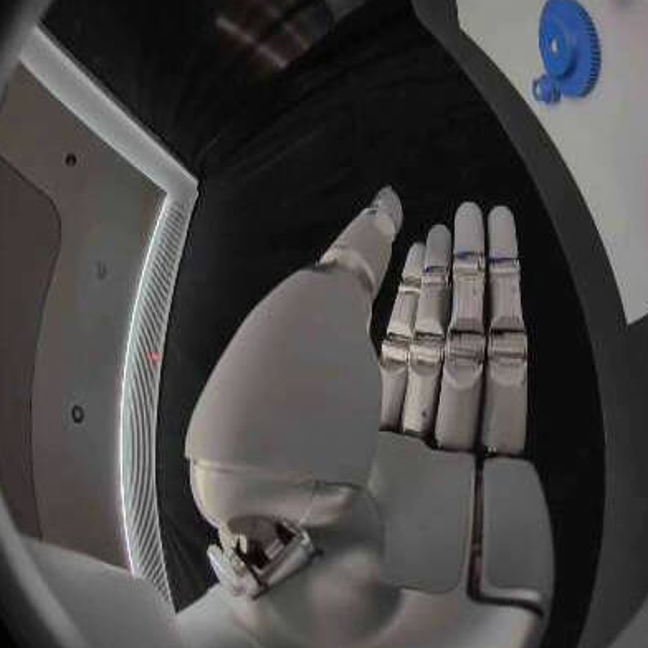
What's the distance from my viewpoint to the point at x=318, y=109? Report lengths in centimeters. 102.1
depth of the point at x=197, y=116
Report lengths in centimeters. 123.3
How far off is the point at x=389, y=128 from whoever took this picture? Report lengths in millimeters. 764
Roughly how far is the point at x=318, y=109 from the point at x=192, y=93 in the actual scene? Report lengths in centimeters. 91.6
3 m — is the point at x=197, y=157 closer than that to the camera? yes
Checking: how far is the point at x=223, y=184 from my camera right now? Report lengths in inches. 55.2
